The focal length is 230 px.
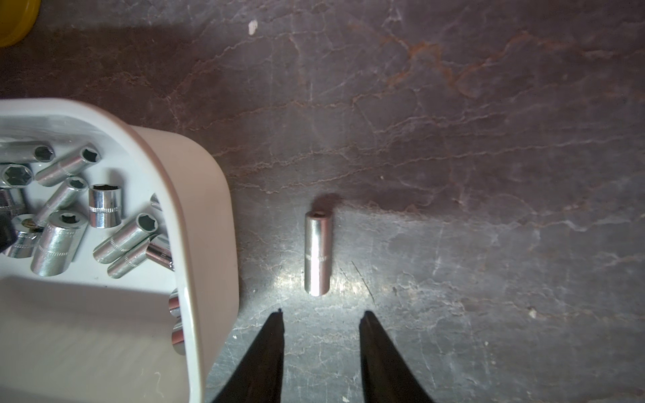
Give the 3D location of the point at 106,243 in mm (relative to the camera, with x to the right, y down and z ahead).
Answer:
(-154, 30, 165)

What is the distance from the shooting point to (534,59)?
0.381 ft

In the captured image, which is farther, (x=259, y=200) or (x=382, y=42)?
(x=259, y=200)

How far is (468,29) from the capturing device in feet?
0.387

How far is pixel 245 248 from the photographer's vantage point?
0.161 metres

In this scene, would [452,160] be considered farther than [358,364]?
No

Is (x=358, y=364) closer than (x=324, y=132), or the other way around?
(x=324, y=132)

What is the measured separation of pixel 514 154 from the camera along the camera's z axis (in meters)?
0.125

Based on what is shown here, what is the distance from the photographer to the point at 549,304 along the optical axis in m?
0.138

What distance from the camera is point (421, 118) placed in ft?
0.422

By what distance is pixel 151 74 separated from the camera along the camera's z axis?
147 mm

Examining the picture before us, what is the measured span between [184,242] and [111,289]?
16.0 cm

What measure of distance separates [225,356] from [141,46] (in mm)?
217

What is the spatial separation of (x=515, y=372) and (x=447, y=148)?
148 mm

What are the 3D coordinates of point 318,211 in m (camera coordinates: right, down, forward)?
(0.000, 0.008, 0.148)

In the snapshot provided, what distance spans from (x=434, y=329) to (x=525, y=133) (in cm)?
12.4

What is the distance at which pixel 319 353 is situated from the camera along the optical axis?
0.169 metres

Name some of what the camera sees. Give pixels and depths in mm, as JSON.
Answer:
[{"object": "slim socket", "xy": [317, 252], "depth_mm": 138}]
